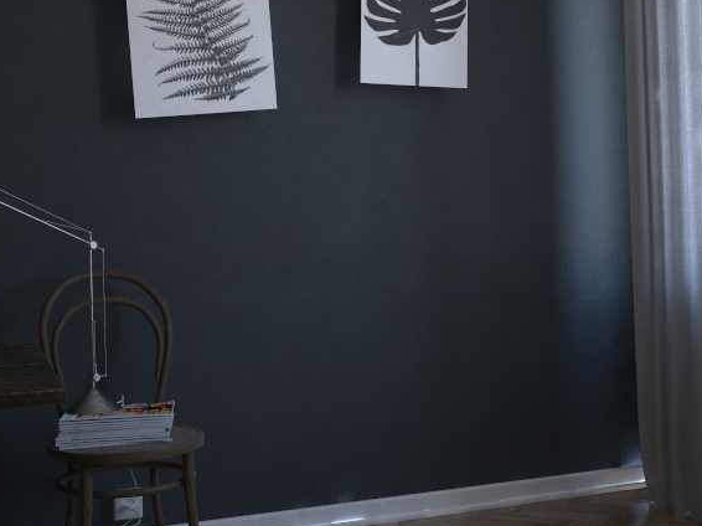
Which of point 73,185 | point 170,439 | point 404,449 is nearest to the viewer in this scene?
point 170,439

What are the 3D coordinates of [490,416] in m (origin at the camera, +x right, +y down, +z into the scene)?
(0.51, 0.56, 4.05)

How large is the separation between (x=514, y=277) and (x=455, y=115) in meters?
0.64

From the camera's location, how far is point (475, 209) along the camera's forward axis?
4008mm

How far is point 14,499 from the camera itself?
352 cm

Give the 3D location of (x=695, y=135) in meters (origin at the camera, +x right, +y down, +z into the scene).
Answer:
(1.16, -0.43, 3.64)

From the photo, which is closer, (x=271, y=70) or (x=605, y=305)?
(x=271, y=70)

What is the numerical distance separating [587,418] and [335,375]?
1.03m

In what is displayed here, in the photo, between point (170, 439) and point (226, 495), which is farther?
point (226, 495)

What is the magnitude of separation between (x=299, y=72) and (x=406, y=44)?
1.26ft

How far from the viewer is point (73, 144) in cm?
354

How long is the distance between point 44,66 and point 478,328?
69.0 inches

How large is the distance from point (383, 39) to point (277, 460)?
4.87 feet

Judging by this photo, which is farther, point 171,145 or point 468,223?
point 468,223

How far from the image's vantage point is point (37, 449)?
3534 millimetres

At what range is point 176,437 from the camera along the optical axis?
321cm

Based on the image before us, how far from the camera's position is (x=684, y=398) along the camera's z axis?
12.5 feet

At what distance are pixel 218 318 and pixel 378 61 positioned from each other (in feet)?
3.37

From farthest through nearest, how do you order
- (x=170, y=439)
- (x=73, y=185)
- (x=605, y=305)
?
(x=605, y=305) > (x=73, y=185) > (x=170, y=439)

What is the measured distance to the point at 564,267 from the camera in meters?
4.14

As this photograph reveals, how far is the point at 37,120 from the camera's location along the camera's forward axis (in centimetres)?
350

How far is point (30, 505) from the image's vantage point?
353cm

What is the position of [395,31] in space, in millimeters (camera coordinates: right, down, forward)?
(152, -801, 3768)
